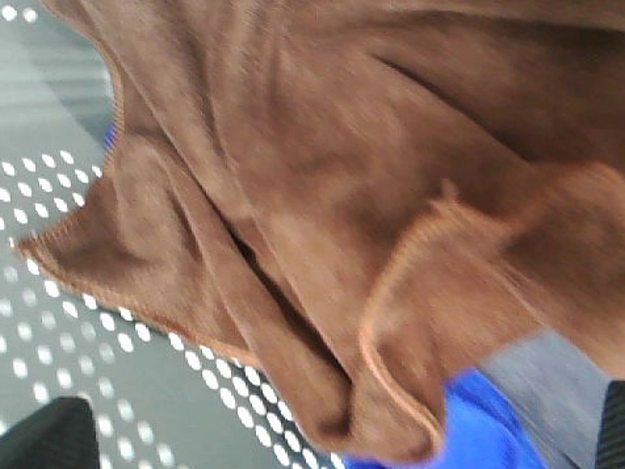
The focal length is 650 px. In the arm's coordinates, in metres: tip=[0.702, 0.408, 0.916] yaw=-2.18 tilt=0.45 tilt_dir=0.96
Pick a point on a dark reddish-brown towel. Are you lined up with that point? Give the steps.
Dark reddish-brown towel: pixel (369, 181)
Going straight down, the gripper lands at: (474, 266)
Error right in the image: about -0.040 m
Error up in the image: about 0.021 m
Image right, in the arm's axes = (cos(yaw), sin(yaw)) = (cos(-2.18), sin(-2.18)) = (-0.572, -0.820)
Image up, in the arm's axes = (-sin(yaw), cos(yaw)) = (0.820, -0.572)
Move = error right * image right + error up * image up = -0.040 * (-0.572, -0.820) + 0.021 * (0.820, -0.572) = (0.040, 0.021) m
New position = tip + move = (0.702, 0.408) + (0.040, 0.021) = (0.742, 0.429) m
Length of the move = sqrt(0.040^2 + 0.021^2) = 0.045 m
Lined up (within 0.02 m)? 0.045 >= 0.02, so no
